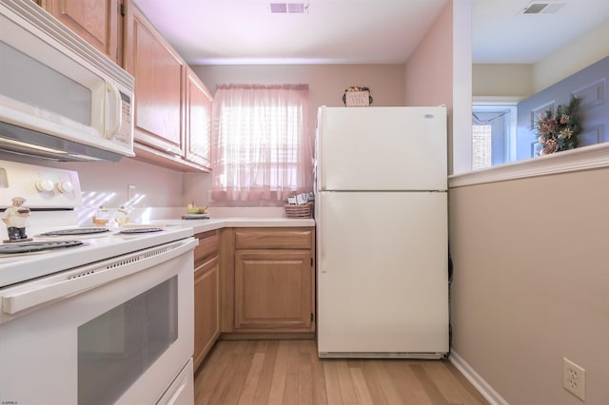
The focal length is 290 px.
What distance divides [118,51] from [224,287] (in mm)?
1558

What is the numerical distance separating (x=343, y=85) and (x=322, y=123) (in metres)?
1.15

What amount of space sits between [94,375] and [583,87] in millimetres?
3037

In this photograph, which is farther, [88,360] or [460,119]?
[460,119]

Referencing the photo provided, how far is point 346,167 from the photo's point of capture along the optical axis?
1.88 metres

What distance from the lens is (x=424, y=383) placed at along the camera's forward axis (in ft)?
5.40

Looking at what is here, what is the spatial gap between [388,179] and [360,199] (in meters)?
0.22

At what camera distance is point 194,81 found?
222 cm

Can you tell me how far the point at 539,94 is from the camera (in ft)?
8.07

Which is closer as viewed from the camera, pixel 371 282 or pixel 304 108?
pixel 371 282

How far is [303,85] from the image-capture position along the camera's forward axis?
9.06ft

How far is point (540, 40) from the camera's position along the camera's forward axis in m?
2.44

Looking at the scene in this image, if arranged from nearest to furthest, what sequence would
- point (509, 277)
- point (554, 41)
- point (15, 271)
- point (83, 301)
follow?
point (15, 271)
point (83, 301)
point (509, 277)
point (554, 41)

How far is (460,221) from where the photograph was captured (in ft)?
6.02

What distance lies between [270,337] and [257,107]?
199cm

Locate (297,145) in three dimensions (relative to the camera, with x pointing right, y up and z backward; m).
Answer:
(-0.07, 0.53, -2.75)

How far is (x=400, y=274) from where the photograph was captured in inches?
73.8

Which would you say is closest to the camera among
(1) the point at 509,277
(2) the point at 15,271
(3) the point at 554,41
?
(2) the point at 15,271

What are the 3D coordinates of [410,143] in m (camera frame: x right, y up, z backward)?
(0.68, 0.38, -1.89)

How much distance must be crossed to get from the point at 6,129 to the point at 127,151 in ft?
1.40

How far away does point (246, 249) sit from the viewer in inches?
85.4

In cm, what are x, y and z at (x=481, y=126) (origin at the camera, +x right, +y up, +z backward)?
(177, 75, -291)

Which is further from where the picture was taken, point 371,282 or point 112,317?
point 371,282
